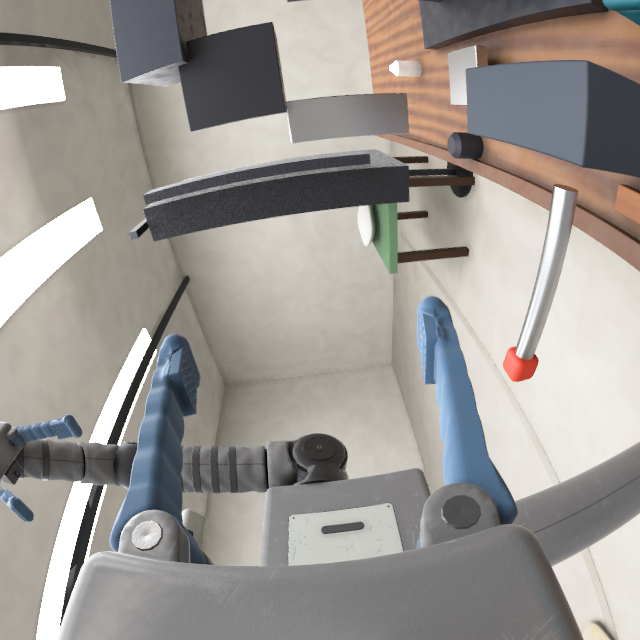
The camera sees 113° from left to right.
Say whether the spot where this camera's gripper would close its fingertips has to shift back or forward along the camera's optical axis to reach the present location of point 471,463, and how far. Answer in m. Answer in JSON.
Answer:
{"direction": "back", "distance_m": 0.102}

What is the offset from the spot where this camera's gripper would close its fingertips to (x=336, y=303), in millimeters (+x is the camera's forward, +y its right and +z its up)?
(4995, 272, 274)

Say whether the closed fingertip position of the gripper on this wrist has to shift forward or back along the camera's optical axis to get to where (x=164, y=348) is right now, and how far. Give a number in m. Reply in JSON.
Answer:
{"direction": "back", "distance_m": 0.019}

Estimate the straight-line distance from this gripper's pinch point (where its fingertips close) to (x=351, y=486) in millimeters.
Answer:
406

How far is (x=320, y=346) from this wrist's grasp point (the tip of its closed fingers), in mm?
5522

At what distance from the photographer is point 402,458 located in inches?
174.69

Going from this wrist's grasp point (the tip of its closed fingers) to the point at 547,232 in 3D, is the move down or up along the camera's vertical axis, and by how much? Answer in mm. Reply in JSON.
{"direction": "up", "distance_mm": 84}

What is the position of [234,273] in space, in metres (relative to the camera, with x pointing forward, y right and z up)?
(4.722, -1.279, 0.696)

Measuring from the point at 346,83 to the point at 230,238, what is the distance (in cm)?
262.3

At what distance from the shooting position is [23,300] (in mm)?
1603

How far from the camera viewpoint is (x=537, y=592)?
0.102 feet

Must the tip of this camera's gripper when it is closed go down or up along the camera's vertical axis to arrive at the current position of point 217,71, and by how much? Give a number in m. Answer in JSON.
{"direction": "up", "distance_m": 0.400}

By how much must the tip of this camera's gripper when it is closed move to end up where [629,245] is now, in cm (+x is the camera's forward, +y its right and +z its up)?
(7.6, 37.4, 9.9)

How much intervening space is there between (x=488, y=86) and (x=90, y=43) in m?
4.233

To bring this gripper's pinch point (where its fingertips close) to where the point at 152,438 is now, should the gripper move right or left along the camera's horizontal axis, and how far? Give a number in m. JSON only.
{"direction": "left", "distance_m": 0.050}

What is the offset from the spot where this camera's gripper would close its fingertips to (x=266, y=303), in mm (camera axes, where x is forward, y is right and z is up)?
(4901, -834, 271)

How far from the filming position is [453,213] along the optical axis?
2.402 metres

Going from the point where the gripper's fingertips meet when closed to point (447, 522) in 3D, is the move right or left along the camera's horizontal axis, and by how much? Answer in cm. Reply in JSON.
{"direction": "right", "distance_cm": 3.7}

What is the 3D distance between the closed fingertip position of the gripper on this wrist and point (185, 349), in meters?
0.064

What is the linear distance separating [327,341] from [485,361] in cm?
358.5
